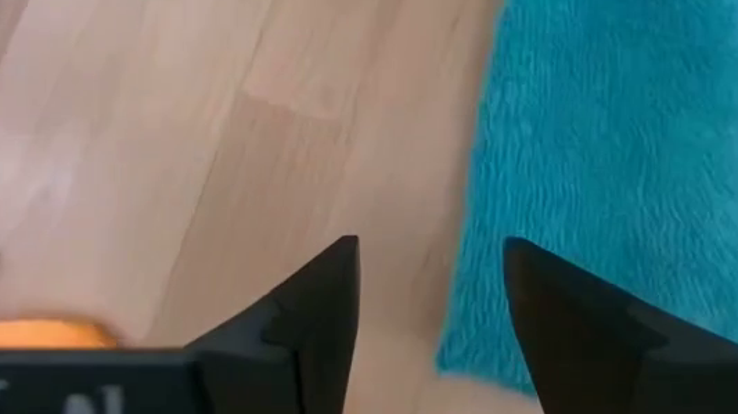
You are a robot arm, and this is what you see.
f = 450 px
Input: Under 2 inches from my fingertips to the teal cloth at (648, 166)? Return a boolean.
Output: false
